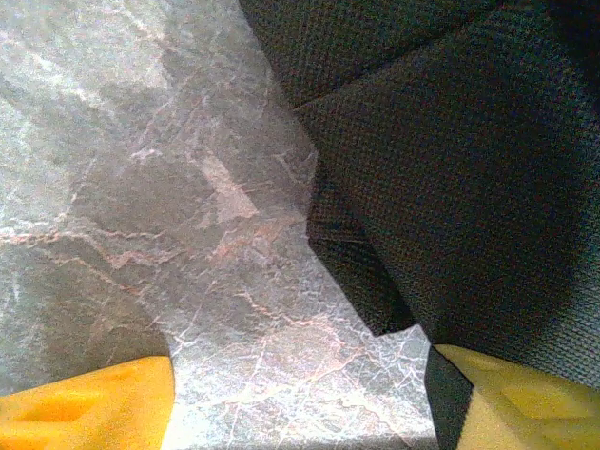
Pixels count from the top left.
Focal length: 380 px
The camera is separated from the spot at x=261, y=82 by 88 mm.
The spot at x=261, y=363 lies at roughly 104 mm from the camera.
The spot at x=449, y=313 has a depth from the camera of 92 mm.
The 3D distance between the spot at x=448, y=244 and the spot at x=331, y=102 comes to 41 mm.
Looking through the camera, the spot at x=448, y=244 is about 86 mm away.
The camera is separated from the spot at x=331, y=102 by 78 mm.
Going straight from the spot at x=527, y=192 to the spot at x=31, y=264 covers 107 mm.
